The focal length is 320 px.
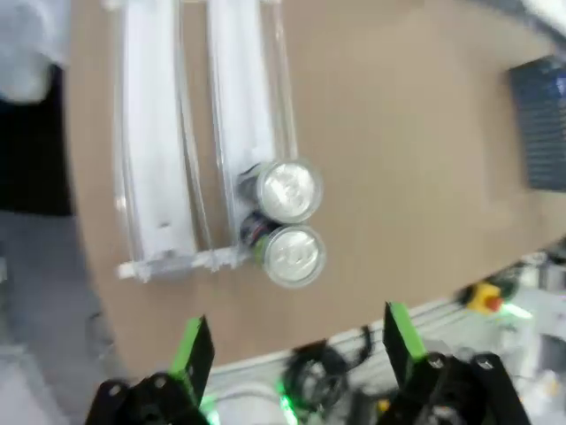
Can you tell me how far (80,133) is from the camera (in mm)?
337

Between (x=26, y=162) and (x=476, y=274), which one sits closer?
(x=476, y=274)

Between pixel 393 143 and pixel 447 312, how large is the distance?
48.4 cm

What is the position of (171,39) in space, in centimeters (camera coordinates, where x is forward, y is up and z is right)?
(35.3, 22.9, -14.5)

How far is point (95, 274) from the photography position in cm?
35.8

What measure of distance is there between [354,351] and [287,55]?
1.896 feet

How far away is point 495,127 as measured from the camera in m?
0.537

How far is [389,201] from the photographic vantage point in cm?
46.8

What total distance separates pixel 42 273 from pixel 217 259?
3.896 ft

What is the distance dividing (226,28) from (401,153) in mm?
314

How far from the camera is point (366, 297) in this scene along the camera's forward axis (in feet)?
1.544

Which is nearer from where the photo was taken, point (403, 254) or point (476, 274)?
point (403, 254)

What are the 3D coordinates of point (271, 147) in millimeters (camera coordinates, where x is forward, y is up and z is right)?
(403, 89, -16)

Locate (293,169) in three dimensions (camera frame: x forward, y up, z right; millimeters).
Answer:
(268, 40, 8)

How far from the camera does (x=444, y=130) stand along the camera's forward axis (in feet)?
1.619

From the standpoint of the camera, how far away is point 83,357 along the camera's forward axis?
3.794 feet

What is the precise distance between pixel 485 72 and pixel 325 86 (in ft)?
1.291

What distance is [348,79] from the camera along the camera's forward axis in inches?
17.14

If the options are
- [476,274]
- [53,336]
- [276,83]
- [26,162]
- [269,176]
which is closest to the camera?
[269,176]

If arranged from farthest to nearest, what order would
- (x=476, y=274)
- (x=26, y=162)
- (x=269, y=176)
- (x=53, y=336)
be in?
1. (x=53, y=336)
2. (x=26, y=162)
3. (x=476, y=274)
4. (x=269, y=176)

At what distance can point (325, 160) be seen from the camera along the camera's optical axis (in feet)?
1.423

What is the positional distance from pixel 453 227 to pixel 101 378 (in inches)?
59.05
